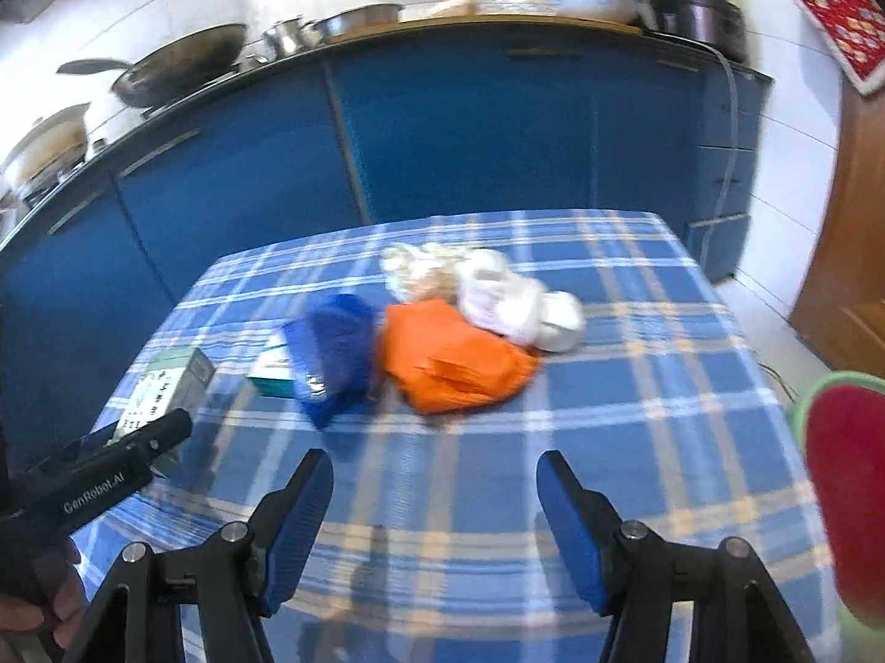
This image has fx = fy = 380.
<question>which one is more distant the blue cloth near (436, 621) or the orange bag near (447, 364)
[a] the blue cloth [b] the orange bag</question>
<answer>[b]</answer>
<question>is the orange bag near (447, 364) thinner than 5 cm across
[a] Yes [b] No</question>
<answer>[b]</answer>
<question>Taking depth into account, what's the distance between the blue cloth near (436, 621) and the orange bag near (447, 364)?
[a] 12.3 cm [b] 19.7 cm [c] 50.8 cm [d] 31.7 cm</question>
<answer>[a]</answer>
